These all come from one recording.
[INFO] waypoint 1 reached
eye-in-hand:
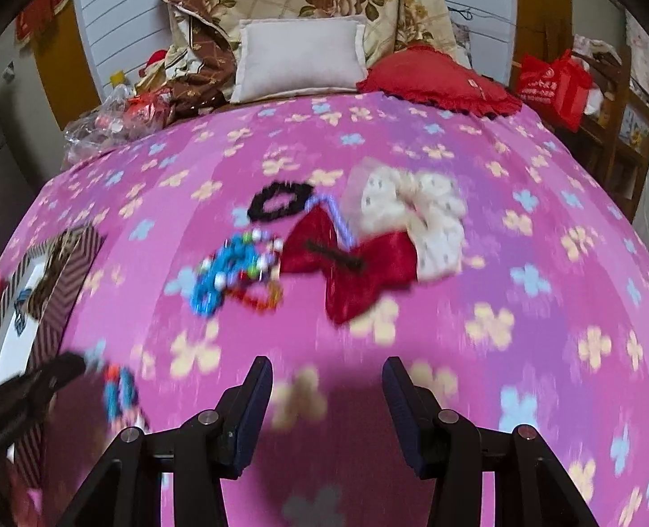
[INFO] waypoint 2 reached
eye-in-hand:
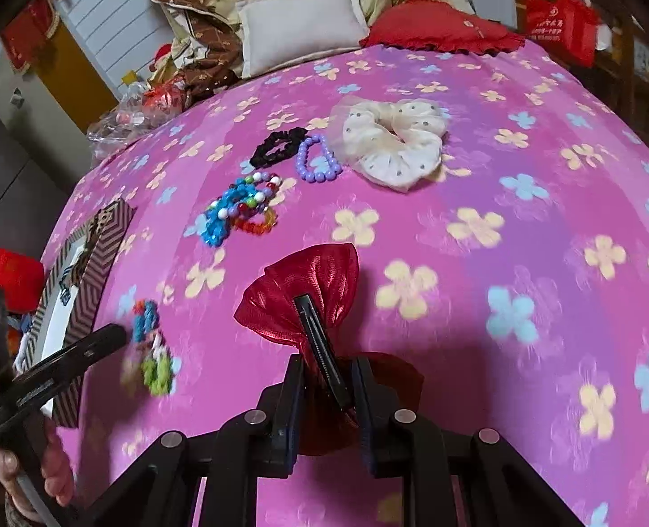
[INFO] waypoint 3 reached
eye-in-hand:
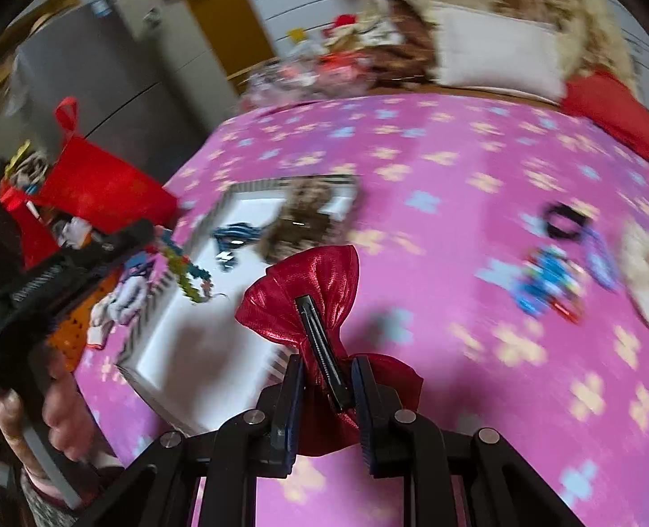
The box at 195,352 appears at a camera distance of 0.277 m.
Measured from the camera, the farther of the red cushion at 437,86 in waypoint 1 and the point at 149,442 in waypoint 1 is the red cushion at 437,86 in waypoint 1.
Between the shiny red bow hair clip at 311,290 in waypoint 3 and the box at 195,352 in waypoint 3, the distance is 0.223 m.
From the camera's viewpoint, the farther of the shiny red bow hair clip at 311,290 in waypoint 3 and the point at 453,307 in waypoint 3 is the point at 453,307 in waypoint 3.
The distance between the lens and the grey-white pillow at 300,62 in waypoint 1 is 0.656 m.
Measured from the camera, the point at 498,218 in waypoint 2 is 0.175 m away.
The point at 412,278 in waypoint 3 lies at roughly 0.254 m from the camera.
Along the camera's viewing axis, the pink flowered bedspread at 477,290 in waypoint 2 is 0.152 m out.
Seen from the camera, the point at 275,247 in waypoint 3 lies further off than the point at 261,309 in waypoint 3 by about 0.187 m.
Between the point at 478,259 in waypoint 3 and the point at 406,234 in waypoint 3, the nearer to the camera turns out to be the point at 478,259 in waypoint 3.
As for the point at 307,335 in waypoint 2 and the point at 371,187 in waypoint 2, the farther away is the point at 371,187 in waypoint 2.
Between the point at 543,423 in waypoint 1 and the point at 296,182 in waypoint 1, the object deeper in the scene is the point at 296,182 in waypoint 1.
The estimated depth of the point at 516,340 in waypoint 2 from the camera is 0.128 m.
